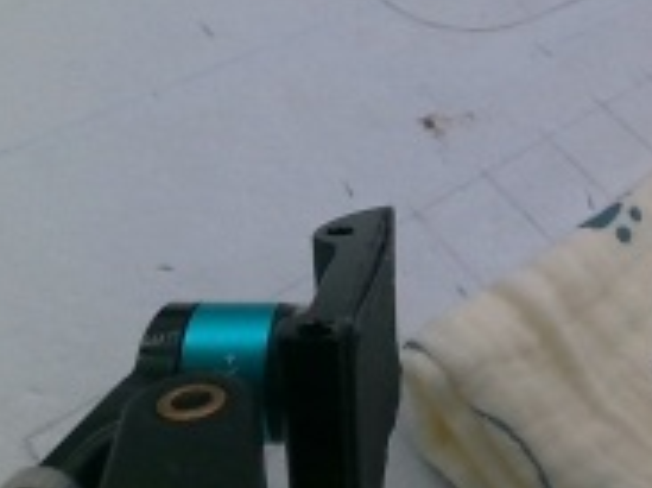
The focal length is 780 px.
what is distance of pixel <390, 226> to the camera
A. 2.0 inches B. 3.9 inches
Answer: B
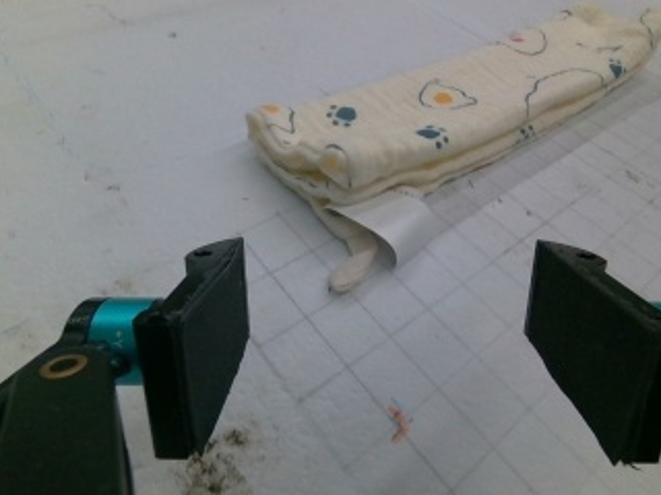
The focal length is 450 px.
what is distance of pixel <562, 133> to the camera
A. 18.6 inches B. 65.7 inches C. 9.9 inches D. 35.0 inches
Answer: C
